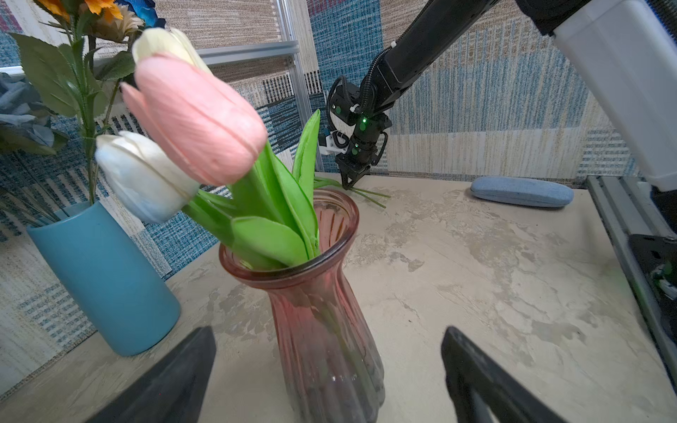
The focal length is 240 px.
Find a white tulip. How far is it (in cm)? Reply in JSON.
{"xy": [153, 188], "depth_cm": 10.8}
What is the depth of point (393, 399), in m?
0.252
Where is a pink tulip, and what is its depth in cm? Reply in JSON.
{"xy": [208, 128], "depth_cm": 7.5}
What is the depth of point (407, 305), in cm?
34.3
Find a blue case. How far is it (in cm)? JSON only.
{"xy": [523, 191], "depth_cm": 46.0}
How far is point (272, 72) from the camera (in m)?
0.728
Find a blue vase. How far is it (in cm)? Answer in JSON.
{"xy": [114, 284], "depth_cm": 32.4}
